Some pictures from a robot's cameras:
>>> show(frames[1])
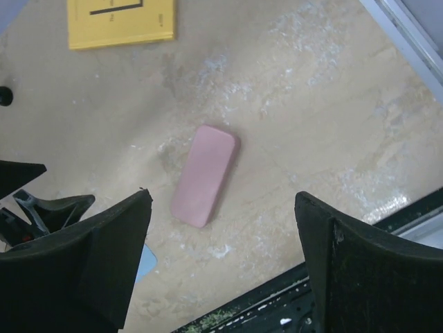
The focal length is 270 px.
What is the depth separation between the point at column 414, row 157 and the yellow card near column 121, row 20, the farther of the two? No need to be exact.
10 cm
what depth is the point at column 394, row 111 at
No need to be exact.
38 cm
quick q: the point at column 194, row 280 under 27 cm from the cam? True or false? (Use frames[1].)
false
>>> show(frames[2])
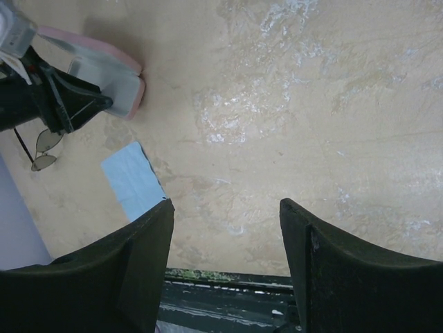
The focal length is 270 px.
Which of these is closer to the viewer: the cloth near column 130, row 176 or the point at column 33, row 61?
the point at column 33, row 61
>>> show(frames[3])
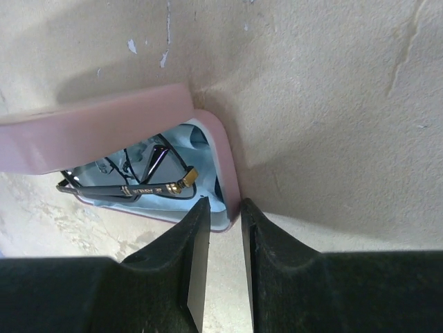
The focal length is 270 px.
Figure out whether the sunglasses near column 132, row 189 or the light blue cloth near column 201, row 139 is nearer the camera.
the light blue cloth
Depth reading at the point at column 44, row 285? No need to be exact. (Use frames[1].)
7 cm
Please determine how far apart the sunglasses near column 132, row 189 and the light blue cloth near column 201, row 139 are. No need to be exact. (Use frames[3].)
5 cm
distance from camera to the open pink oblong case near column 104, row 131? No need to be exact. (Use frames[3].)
8 cm
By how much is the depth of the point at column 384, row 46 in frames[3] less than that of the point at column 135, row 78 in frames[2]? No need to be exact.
33 cm
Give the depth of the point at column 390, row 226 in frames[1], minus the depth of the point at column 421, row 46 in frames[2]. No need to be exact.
14 cm
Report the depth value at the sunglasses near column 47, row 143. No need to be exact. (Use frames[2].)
55 cm
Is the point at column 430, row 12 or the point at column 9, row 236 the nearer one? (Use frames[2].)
the point at column 430, row 12
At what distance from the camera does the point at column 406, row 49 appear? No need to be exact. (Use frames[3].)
9 cm
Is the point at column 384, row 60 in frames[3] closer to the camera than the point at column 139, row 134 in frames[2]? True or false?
true
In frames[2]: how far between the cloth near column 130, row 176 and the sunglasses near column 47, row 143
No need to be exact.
20 cm
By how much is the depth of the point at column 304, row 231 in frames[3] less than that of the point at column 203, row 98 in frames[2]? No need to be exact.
23 cm
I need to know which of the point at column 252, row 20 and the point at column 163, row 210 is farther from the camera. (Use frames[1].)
the point at column 163, row 210
